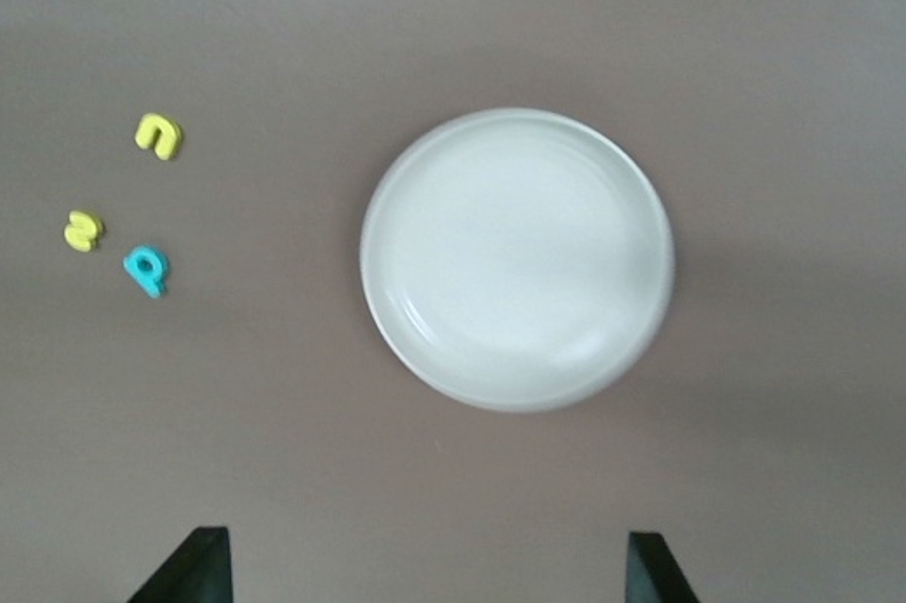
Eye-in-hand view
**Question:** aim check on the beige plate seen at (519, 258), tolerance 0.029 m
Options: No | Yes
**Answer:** No

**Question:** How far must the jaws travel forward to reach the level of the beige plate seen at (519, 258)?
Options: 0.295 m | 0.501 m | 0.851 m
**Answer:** 0.295 m

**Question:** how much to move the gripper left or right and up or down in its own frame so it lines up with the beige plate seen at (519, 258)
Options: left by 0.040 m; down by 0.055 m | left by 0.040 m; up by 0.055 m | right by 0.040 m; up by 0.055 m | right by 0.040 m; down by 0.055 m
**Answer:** right by 0.040 m; up by 0.055 m

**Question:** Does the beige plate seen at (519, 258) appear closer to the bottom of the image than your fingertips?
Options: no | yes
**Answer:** no

